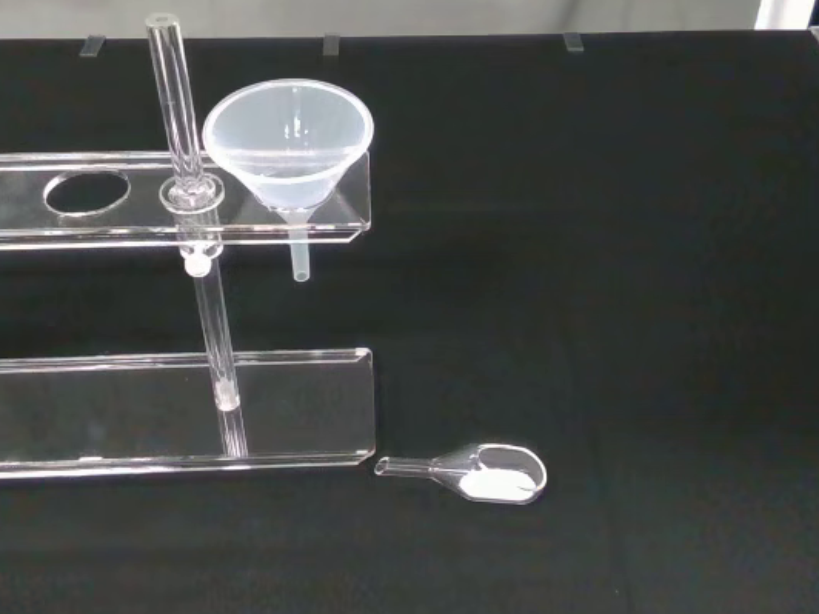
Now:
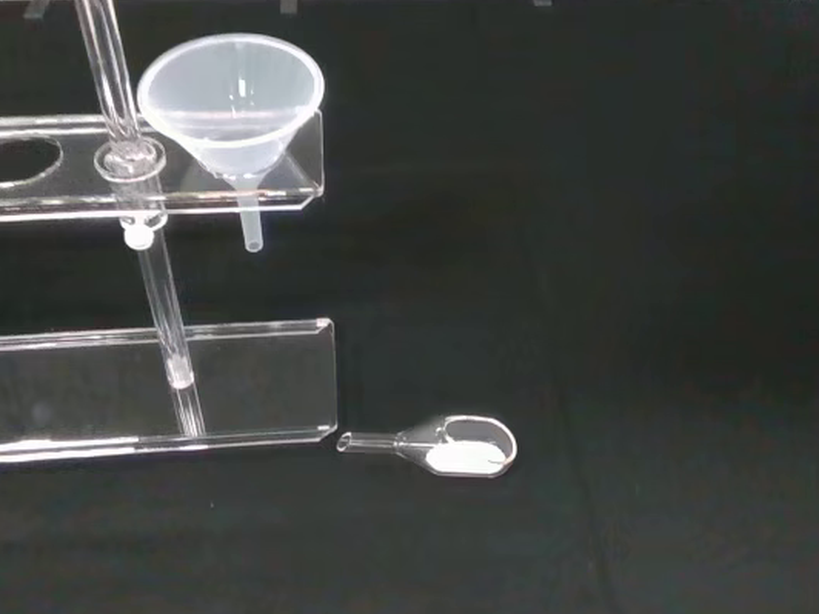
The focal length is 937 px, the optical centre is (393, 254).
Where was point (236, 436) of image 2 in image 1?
[278, 457]
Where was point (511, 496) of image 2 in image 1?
[542, 523]
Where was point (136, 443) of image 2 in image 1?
[183, 462]
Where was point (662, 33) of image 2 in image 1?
[692, 80]
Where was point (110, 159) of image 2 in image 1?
[173, 192]
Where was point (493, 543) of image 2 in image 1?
[524, 567]
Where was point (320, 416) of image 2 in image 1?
[359, 441]
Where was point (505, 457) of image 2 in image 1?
[536, 485]
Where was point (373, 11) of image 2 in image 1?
[412, 55]
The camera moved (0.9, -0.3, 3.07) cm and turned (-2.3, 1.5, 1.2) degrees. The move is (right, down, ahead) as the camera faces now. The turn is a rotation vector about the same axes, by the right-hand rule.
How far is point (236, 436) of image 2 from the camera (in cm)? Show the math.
In image 1: (278, 457)
Lens distortion: small
Without the rotation = (278, 457) rotated by (2.3, -1.5, -1.2) degrees = (258, 421)
Shift in x = 258 - 236 = 22 px
Pixels from centre = 258 - 393 = -135 px
Depth = (focal length * move right - pixels from centre * move ahead) / shift = (937 * 0.9 - (-135) * 3.07) / 22 = (843.3 - (-414.45)) / 22 = 1257.75 / 22 = 57.2 cm
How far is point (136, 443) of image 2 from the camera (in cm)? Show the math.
In image 1: (183, 462)
Lens distortion: small
Without the rotation = (183, 462) rotated by (2.3, -1.5, -1.2) degrees = (163, 429)
Shift in x = 163 - 136 = 27 px
Pixels from centre = 163 - 393 = -230 px
Depth = (focal length * move right - pixels from centre * move ahead) / shift = (937 * 0.9 - (-230) * 3.07) / 27 = (843.3 - (-706.1)) / 27 = 1549.4 / 27 = 57.4 cm
